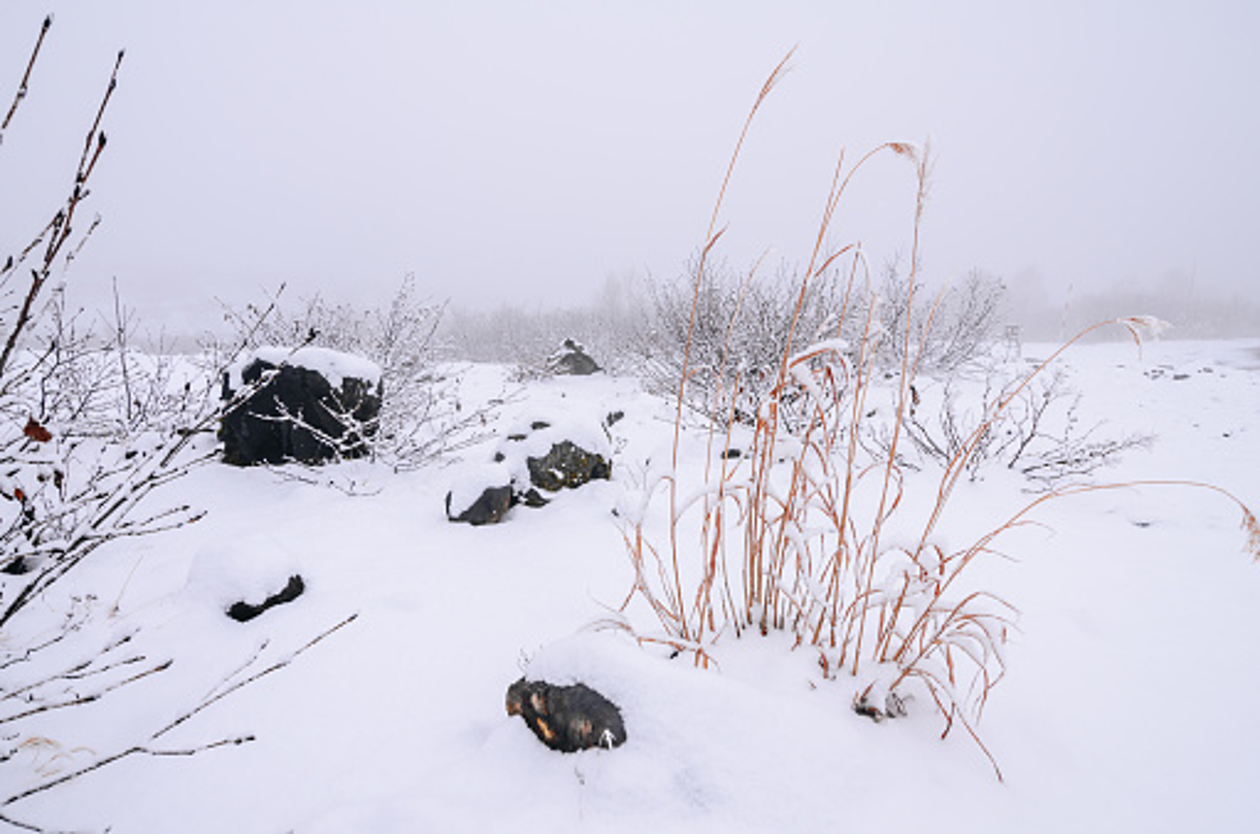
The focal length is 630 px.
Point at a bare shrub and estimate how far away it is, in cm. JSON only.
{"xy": [398, 359], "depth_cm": 429.2}
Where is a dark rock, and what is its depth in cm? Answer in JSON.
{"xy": [314, 413], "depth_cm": 323.5}
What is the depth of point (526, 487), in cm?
282.0
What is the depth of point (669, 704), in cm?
136.0
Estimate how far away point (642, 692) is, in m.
1.377
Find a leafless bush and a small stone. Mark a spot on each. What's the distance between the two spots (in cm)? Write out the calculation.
Leafless bush: at (1009, 430), depth ≈ 316.3 cm
Small stone: at (568, 716), depth ≈ 138.9 cm
Offset in the image plane ≈ 212.1 cm
Depth offset = 316.3 - 138.9 = 177.4 cm
Total distance = sqrt(offset in the image plane^2 + depth offset^2) = sqrt(212.1^2 + 177.4^2) = 276.5 cm
